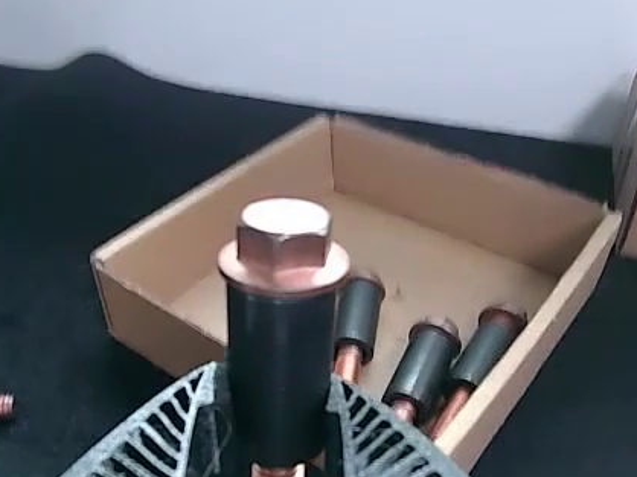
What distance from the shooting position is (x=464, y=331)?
29.1cm

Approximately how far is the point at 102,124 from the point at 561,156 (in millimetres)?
284

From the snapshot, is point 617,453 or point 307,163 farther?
point 307,163

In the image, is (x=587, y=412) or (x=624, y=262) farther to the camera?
(x=624, y=262)

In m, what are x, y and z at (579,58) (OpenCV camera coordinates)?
(0.148, -0.102, 0.407)

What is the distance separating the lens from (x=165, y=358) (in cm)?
26.5

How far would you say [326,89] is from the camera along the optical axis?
46.2 centimetres

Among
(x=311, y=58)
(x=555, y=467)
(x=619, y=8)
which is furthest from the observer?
(x=311, y=58)

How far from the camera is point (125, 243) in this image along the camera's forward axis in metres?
0.271

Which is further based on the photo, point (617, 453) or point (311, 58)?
point (311, 58)

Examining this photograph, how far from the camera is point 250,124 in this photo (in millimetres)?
448

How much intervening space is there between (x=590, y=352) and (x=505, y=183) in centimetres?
8.1

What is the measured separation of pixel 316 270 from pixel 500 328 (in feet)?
0.573

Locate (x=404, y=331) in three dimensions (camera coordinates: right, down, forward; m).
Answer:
(0.036, 0.039, 0.291)

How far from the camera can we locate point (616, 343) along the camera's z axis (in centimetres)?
29.2

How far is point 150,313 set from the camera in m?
0.253

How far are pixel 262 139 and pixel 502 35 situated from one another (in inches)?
5.99

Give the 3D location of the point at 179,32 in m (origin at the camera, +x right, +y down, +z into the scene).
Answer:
(-0.093, -0.137, 0.467)

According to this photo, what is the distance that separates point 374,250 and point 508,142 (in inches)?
5.76

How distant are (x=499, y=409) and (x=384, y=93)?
0.868 feet

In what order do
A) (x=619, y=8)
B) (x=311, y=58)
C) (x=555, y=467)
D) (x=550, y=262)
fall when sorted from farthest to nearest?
(x=311, y=58) → (x=619, y=8) → (x=550, y=262) → (x=555, y=467)

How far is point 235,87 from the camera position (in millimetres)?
481

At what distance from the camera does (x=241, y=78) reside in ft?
1.558
